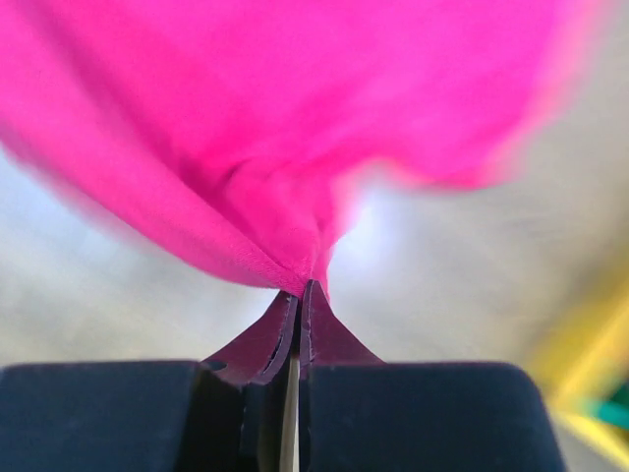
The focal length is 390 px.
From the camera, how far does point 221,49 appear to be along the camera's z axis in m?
0.27

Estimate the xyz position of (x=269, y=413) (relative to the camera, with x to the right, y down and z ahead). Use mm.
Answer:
(-6, 24, 52)

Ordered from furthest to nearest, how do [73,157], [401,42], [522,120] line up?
[522,120]
[401,42]
[73,157]

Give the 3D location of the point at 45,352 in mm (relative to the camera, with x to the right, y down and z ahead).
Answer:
(-195, 82, 277)

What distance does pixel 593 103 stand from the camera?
344 mm

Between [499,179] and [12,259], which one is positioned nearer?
[12,259]

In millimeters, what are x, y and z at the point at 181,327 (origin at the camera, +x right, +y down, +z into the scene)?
(-103, 68, 296)

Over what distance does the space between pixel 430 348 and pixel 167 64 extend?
31.1cm

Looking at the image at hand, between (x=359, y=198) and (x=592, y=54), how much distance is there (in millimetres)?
244

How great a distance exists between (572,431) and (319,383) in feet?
1.62

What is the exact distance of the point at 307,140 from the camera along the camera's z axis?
0.944ft

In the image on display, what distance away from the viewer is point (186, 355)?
30.0 centimetres

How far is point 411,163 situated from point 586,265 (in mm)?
213

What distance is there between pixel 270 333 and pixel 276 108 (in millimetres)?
220

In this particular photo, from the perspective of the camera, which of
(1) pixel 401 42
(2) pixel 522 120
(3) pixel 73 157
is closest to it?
(3) pixel 73 157

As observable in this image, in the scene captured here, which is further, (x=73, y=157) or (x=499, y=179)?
(x=499, y=179)

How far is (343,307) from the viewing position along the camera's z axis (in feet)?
1.06

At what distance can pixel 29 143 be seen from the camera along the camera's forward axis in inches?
9.81

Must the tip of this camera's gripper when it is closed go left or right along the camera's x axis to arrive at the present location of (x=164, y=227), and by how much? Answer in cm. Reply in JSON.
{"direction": "left", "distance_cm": 10.3}

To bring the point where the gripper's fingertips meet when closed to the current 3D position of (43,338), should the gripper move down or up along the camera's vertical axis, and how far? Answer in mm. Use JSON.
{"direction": "down", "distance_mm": 52}

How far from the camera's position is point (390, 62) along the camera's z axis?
0.29 m

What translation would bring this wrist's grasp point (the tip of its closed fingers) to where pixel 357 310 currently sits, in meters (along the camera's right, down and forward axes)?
(0.039, 0.040, 0.177)

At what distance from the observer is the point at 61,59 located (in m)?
0.25

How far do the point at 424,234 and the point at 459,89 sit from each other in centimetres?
11.7

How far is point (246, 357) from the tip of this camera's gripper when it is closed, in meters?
0.07

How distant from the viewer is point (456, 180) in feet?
1.06
